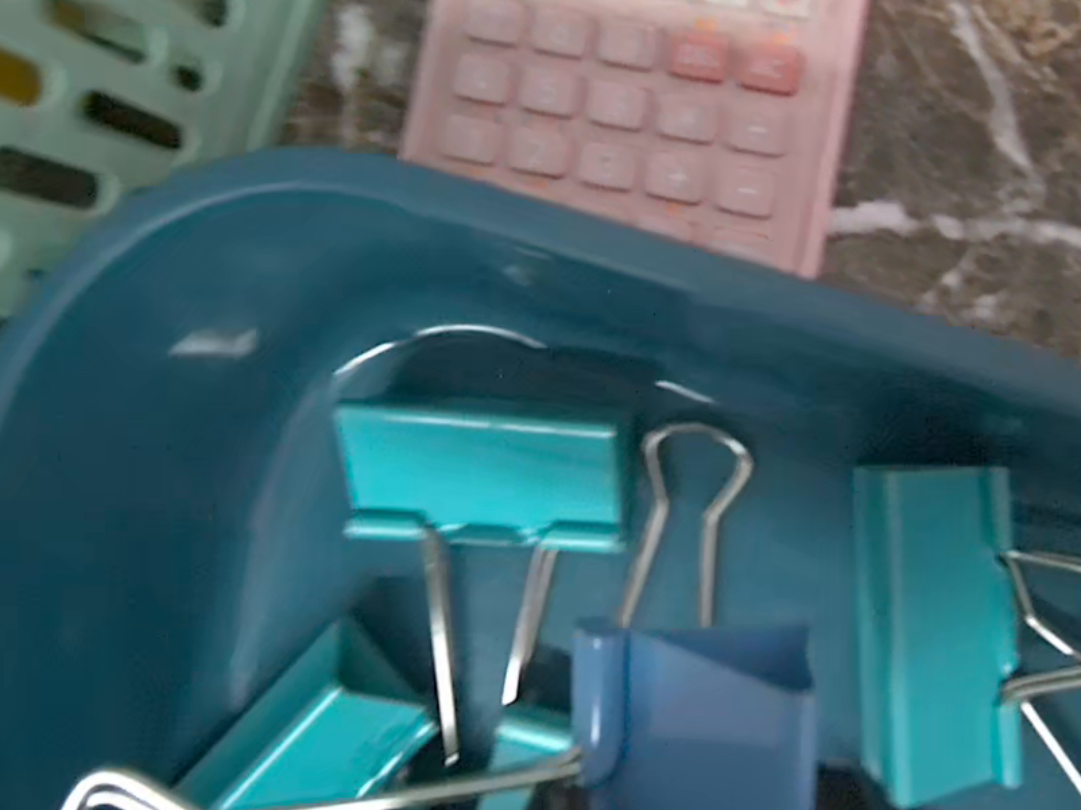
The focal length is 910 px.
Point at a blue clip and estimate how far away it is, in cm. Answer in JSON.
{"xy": [934, 514], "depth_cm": 15.5}
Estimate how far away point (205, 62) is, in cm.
16.7
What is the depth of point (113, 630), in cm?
15.1
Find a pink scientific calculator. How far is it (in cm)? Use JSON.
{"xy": [647, 20], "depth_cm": 16.7}
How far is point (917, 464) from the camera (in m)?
0.167
